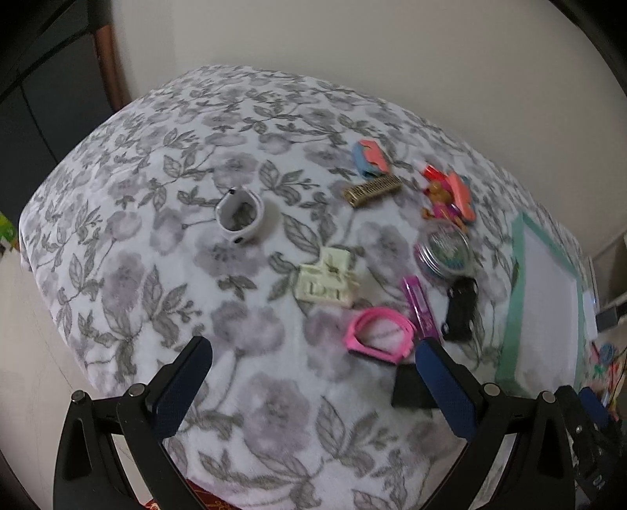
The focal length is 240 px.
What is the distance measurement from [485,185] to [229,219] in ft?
1.426

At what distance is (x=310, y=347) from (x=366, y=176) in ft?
0.735

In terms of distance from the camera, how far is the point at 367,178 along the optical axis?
296 millimetres

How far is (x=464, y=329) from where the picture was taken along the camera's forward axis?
0.631 ft

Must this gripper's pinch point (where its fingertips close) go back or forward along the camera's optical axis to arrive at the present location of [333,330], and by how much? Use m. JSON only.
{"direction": "forward", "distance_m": 0.079}

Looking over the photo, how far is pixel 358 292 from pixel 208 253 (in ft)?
0.506

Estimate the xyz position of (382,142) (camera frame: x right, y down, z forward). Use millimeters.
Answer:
(114, -205, 341)

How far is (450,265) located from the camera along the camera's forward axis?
220 millimetres

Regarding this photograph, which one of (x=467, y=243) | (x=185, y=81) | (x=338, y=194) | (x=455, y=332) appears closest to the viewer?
(x=455, y=332)

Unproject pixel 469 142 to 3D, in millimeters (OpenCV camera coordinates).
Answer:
(361, -292, 411)

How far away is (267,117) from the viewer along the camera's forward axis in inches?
13.65

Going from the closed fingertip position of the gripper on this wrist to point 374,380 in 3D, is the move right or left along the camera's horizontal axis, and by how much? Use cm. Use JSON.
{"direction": "right", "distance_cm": 5.5}

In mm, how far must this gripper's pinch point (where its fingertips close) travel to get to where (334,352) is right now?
82

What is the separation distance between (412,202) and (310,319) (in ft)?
0.673

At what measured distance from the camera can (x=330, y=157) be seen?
1.018 feet

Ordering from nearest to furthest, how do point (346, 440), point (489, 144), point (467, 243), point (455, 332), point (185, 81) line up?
point (346, 440) < point (455, 332) < point (467, 243) < point (489, 144) < point (185, 81)

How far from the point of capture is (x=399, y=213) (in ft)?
0.915

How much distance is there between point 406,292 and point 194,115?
453 mm

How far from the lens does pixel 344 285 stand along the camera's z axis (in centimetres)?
18.2

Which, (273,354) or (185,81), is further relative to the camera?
(185,81)

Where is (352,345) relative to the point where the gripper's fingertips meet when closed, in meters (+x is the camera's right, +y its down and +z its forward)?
(0.034, 0.028, 0.060)

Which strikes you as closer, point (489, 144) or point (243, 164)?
point (243, 164)

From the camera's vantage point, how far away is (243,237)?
0.746 ft

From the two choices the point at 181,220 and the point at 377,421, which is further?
the point at 181,220

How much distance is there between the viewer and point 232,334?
0.646 feet

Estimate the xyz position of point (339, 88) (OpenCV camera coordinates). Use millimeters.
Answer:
(62, -411, 434)

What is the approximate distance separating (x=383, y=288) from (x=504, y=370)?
17.9cm
